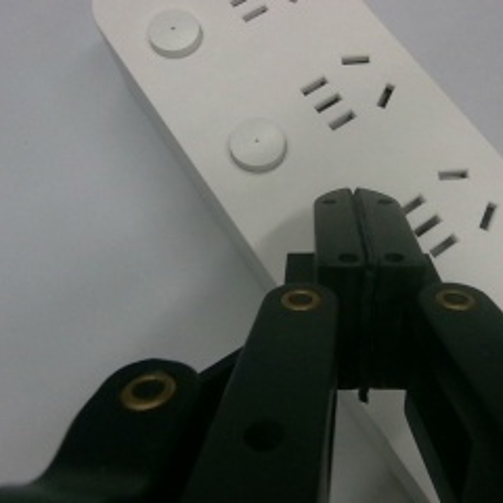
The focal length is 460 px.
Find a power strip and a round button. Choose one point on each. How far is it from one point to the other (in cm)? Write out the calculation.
Power strip: pixel (300, 110), depth ≈ 12.3 cm
Round button: pixel (175, 28), depth ≈ 12.8 cm
Offset in the image plane ≈ 4.3 cm
Depth offset = 12.8 − 12.3 = 0.5 cm
Total distance = √(offset in the image plane² + depth offset²) = √(4.3² + 0.5²) = 4.3 cm
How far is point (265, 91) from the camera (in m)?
0.124
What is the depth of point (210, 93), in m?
0.123
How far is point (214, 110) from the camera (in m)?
0.122
